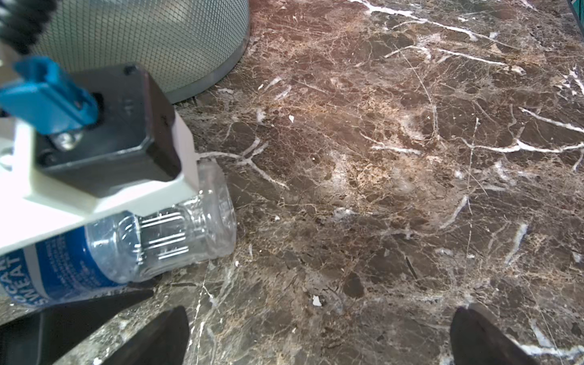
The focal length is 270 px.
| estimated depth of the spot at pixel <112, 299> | 15.4 cm. |
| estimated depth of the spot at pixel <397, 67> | 29.4 cm. |
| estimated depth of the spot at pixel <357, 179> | 24.3 cm. |
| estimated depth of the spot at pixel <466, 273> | 20.9 cm. |
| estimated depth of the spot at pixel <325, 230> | 22.6 cm. |
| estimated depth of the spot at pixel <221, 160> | 25.5 cm. |
